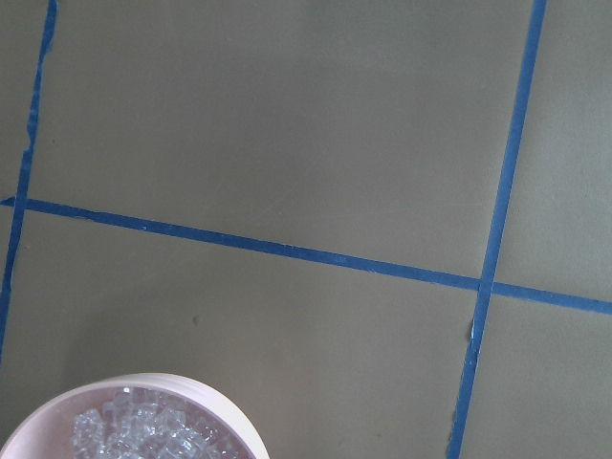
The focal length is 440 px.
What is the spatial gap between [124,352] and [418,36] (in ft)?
1.194

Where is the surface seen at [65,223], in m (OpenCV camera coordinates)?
(-0.210, -0.004, 0.383)

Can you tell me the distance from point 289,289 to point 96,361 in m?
0.181

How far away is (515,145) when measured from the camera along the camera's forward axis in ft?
1.180

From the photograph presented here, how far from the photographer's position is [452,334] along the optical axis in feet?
1.202

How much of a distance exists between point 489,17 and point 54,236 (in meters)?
0.410

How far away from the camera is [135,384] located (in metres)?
0.280

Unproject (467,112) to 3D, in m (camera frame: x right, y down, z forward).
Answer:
(0.131, -0.095, 0.361)

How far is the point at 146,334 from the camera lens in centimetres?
38.1

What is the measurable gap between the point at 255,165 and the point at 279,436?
0.231 meters

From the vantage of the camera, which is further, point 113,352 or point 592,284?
point 113,352

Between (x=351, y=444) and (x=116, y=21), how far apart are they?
1.349ft

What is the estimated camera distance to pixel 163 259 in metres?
0.379

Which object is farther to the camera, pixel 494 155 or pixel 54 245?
pixel 54 245

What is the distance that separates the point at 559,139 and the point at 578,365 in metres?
0.186

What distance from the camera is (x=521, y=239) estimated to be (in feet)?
1.186

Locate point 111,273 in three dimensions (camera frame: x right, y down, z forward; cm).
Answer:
(-16.9, 3.9, 38.2)

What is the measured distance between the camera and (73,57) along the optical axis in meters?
0.379

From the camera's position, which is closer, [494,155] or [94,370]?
[494,155]

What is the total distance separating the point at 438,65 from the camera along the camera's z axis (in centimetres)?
36.2

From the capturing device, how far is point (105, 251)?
1.252ft
